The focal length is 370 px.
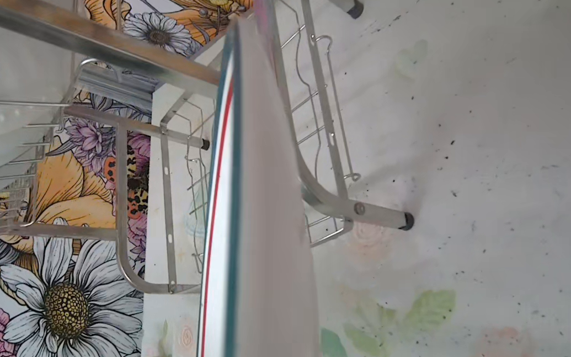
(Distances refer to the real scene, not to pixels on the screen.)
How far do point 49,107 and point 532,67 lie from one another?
0.34 metres

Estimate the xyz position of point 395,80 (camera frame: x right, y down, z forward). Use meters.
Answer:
(0.108, -0.088, 0.387)

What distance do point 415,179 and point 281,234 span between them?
0.30 meters

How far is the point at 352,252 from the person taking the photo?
389 mm

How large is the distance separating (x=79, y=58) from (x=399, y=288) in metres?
0.30

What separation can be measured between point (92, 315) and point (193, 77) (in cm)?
67.4

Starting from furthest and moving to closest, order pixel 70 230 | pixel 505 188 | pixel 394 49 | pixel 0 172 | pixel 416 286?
pixel 70 230
pixel 394 49
pixel 416 286
pixel 505 188
pixel 0 172

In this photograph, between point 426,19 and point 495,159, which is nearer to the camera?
point 495,159

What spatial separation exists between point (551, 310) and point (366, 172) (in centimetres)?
18.9

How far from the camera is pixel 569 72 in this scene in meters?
0.29

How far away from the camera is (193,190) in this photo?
24.73 inches

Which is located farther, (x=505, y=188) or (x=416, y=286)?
(x=416, y=286)

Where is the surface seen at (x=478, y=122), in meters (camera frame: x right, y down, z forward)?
(0.158, -0.041, 0.323)

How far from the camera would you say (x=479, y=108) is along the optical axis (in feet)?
1.07

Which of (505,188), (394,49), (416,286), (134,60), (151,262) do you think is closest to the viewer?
(134,60)

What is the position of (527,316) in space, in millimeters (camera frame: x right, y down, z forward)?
(175, 96, 274)

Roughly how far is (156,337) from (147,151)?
39.8cm

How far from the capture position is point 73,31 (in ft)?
0.58

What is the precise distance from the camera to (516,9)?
320 mm

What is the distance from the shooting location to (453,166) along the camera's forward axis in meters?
0.33

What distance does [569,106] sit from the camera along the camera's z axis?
11.11 inches

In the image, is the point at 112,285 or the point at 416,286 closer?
the point at 416,286

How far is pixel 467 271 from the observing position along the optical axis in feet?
1.01
